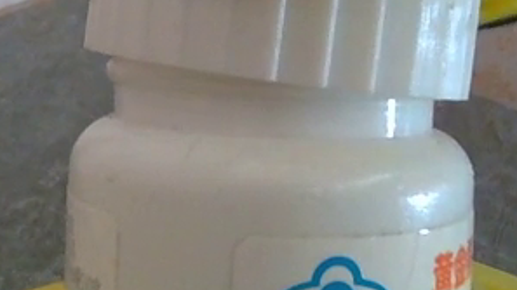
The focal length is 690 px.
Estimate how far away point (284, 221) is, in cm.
5.7
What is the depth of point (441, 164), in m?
0.066
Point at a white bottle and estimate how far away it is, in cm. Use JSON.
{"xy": [268, 235], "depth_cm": 5.7}
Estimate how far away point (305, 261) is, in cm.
5.7
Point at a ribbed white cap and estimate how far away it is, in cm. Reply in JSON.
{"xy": [380, 18], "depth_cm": 6.1}
